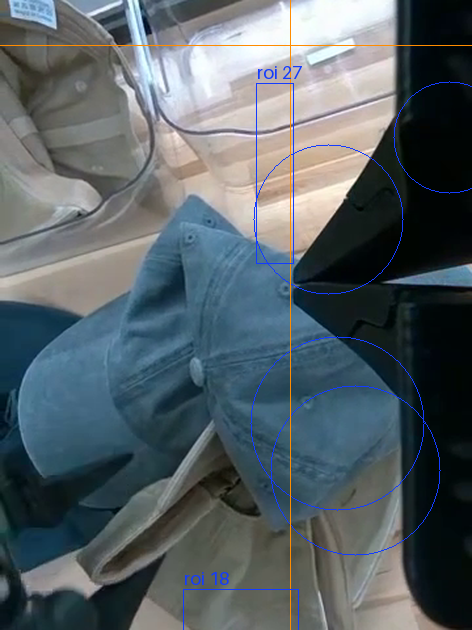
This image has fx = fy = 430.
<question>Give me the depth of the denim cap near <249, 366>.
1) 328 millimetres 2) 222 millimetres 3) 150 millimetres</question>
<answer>2) 222 millimetres</answer>
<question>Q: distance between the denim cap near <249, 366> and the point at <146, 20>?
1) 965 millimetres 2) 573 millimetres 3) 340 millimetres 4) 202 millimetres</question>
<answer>3) 340 millimetres</answer>
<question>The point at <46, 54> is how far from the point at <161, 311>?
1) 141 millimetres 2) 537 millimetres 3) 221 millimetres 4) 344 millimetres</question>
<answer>3) 221 millimetres</answer>
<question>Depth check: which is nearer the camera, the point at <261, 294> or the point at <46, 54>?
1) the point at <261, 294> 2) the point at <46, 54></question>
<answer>1) the point at <261, 294></answer>
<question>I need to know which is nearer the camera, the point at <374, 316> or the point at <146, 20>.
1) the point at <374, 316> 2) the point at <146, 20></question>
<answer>1) the point at <374, 316></answer>
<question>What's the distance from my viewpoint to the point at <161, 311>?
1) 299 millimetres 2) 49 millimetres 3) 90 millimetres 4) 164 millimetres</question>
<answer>1) 299 millimetres</answer>
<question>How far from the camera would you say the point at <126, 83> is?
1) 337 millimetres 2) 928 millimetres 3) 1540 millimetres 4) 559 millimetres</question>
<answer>1) 337 millimetres</answer>
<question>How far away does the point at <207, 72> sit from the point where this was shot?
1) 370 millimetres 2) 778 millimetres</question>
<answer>1) 370 millimetres</answer>
